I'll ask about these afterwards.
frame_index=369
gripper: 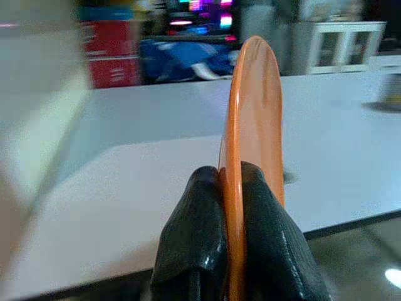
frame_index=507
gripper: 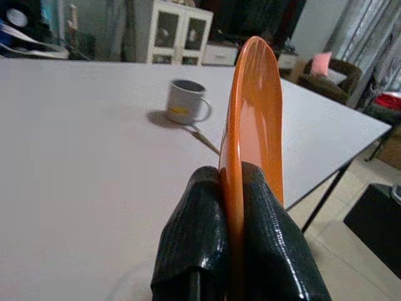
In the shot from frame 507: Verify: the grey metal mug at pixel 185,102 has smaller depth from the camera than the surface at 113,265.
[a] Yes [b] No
b
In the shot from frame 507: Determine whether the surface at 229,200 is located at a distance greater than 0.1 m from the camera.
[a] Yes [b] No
b
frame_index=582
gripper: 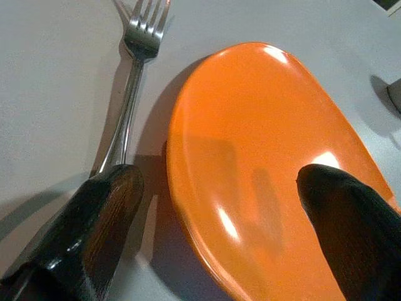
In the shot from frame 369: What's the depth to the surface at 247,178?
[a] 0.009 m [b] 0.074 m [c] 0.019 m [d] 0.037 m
b
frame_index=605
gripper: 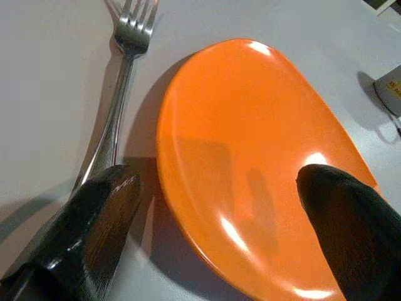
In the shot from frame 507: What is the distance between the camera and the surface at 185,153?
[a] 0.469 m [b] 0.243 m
a
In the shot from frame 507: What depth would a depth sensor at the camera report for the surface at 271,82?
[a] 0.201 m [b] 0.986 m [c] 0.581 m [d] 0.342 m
a
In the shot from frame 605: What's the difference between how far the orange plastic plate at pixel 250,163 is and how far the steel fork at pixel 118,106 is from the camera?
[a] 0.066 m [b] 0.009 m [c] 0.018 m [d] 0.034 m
d
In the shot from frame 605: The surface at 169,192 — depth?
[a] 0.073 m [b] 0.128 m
b
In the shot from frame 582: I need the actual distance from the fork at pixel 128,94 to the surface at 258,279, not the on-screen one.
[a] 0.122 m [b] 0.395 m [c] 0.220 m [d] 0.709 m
a
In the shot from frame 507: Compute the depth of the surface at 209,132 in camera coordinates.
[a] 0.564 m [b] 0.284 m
a
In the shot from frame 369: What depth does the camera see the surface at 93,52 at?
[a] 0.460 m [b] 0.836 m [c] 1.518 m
b
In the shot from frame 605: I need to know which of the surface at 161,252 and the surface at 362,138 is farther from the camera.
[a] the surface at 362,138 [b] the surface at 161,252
a
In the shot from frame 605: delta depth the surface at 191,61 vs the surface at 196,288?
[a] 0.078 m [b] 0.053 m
b
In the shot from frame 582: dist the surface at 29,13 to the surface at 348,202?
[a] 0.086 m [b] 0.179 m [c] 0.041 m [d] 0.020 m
b
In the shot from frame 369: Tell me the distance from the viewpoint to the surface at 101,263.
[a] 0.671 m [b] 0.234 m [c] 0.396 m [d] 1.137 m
b
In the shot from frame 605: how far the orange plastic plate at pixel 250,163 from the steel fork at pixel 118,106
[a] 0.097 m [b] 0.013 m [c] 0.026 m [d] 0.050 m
a
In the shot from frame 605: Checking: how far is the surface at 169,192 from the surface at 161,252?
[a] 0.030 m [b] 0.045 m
a
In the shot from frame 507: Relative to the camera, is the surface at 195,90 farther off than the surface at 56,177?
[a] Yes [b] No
a
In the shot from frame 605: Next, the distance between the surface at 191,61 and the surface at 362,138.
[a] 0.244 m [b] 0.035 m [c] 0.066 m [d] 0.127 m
a
